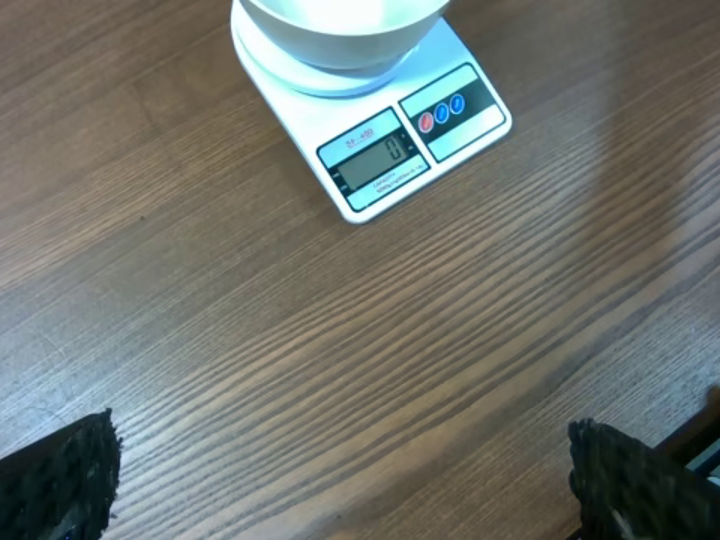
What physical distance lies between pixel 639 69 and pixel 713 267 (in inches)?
6.85

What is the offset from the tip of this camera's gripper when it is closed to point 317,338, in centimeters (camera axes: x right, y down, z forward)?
(-2.9, 1.4, 25.0)

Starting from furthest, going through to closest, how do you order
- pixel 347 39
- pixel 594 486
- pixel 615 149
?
pixel 615 149 > pixel 347 39 > pixel 594 486

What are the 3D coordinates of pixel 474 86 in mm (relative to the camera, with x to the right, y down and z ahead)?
(87, -139, 369)

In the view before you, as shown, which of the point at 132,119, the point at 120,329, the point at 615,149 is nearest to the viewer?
the point at 120,329

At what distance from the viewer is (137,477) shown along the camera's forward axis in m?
0.32

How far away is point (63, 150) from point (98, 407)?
18.9 cm

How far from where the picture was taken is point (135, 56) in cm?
37.5

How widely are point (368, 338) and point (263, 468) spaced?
0.11 metres

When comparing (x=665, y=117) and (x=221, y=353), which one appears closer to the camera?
(x=221, y=353)

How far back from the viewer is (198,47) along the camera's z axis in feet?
1.25

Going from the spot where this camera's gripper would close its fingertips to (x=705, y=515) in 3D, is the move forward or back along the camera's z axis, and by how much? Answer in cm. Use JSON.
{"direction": "back", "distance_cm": 3.1}

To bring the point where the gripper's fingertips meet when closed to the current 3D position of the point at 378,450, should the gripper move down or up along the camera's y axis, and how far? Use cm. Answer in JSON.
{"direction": "down", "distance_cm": 9.0}

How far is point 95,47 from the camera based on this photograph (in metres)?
0.37

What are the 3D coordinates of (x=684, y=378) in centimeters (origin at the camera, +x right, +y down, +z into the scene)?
(24.1, 8.1, 36.1)

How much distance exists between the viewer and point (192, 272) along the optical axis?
34.7 cm

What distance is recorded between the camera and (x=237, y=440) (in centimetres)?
32.8

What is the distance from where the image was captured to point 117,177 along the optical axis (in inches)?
13.99

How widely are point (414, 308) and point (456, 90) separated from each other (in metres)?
0.17

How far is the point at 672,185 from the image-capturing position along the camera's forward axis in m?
0.39

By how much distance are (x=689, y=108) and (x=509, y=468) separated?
1.078 feet

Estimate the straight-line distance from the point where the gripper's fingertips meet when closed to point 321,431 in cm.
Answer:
25.2

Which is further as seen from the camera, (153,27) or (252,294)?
(153,27)

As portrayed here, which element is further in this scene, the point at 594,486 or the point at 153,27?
the point at 153,27

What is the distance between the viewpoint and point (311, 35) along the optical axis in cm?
27.8

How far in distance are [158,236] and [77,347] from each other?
0.09 m

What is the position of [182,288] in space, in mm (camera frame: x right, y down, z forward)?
(-126, 13, 344)
